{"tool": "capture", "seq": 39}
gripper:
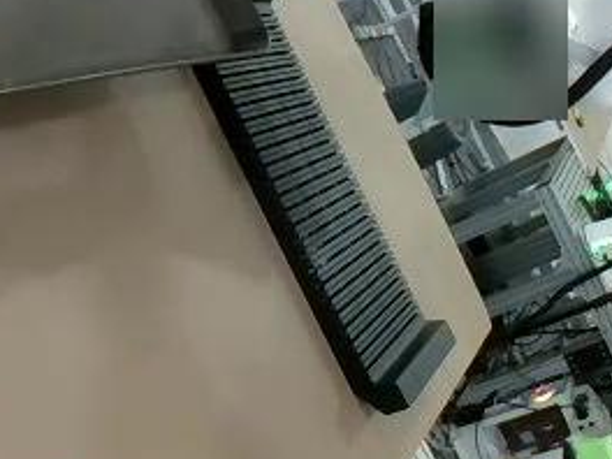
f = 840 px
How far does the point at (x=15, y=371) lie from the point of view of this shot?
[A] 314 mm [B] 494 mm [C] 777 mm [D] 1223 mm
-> B
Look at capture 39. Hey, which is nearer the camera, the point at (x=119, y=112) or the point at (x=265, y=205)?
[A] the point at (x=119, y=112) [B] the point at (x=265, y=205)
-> A
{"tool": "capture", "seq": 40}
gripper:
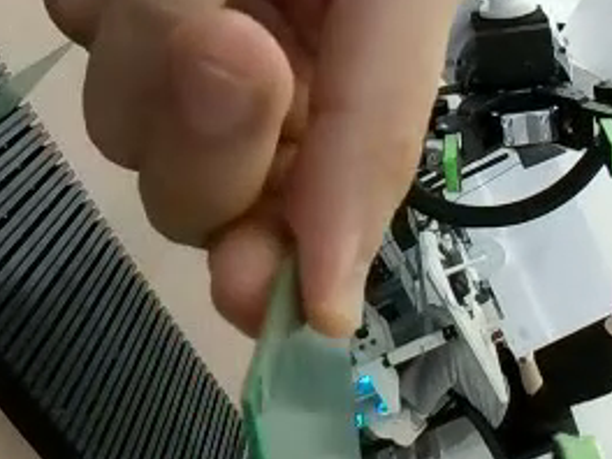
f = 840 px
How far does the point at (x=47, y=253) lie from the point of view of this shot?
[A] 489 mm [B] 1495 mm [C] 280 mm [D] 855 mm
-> A
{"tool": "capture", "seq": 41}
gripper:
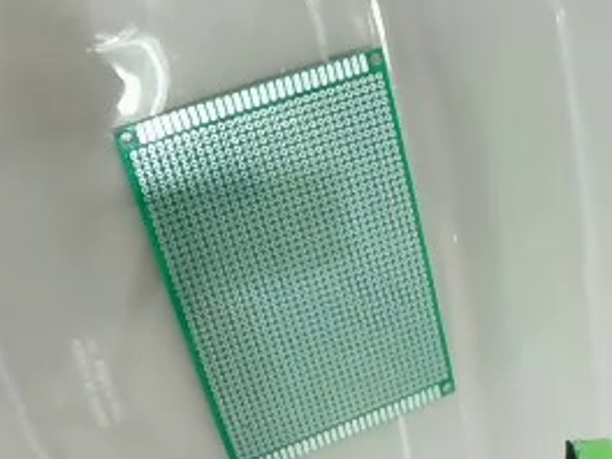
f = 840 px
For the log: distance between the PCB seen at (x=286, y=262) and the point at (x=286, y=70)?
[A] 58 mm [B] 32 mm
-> A
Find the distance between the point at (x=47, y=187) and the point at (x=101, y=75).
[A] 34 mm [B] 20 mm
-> A
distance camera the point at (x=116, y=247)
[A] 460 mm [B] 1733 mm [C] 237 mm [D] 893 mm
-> C
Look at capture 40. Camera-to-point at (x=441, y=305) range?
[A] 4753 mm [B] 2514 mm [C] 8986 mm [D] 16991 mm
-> B
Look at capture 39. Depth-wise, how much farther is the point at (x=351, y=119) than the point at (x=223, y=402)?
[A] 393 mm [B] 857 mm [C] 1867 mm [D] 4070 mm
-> A
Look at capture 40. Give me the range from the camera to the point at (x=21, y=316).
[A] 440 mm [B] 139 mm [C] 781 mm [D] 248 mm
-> A
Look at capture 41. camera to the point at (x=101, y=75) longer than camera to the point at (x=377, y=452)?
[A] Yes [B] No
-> B
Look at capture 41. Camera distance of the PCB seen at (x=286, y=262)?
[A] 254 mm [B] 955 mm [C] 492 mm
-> A
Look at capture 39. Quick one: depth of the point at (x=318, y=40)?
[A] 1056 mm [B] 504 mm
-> A
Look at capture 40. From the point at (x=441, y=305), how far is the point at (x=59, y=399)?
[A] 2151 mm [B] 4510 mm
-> A
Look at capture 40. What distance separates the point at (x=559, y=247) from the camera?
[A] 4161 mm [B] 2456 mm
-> B
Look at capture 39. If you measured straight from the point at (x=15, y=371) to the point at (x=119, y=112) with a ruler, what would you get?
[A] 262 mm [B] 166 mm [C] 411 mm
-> A
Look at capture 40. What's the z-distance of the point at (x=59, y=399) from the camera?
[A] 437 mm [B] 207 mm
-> A
